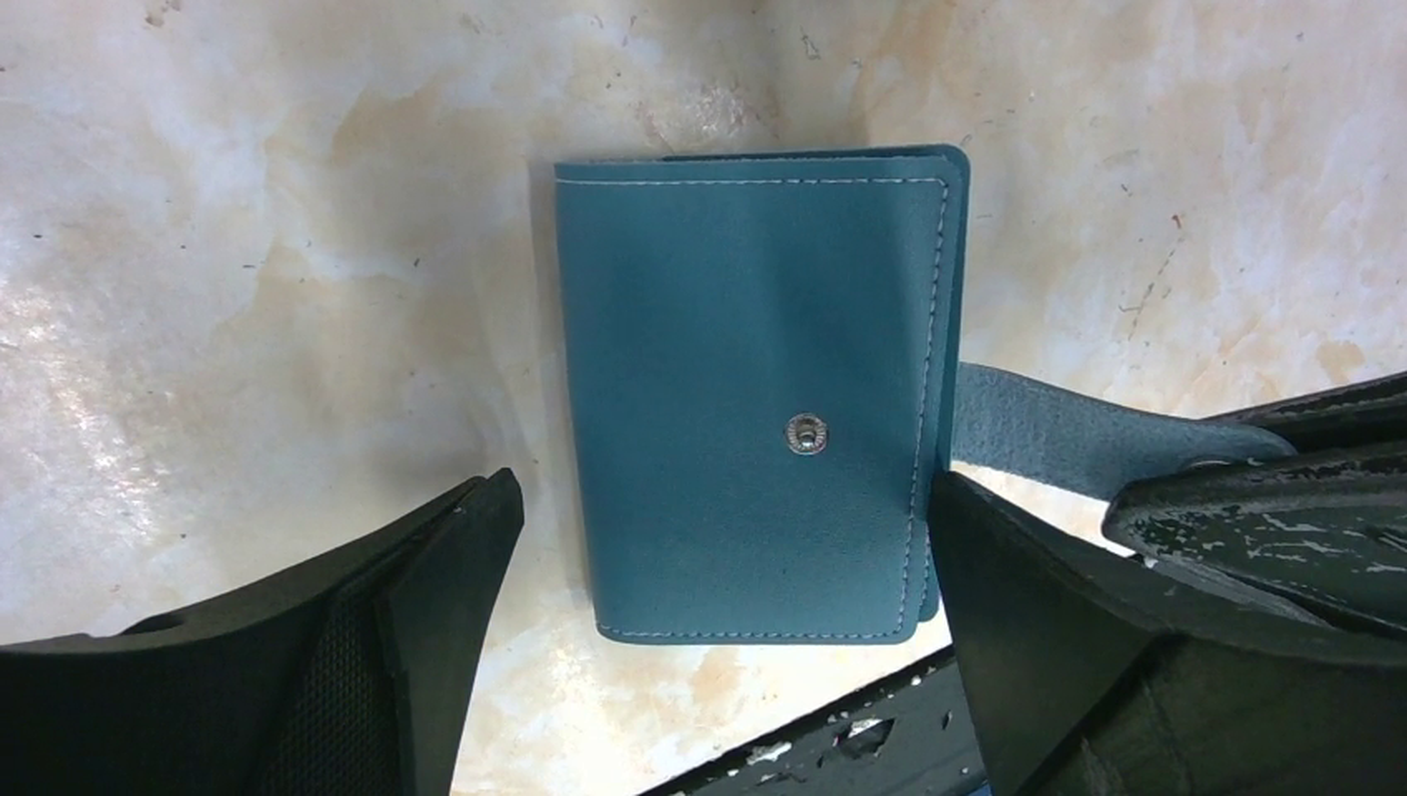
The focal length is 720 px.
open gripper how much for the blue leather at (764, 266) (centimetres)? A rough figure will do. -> 7 centimetres
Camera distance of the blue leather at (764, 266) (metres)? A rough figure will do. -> 0.13 metres
